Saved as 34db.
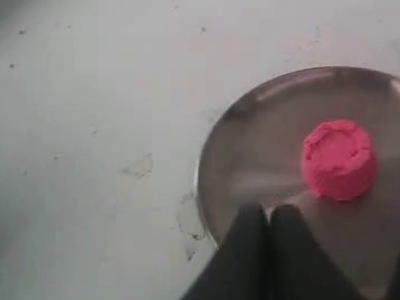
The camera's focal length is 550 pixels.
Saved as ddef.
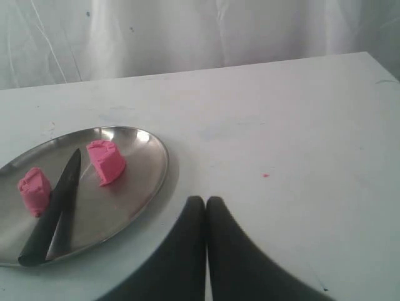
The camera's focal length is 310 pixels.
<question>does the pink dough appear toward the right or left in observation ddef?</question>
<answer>Left</answer>
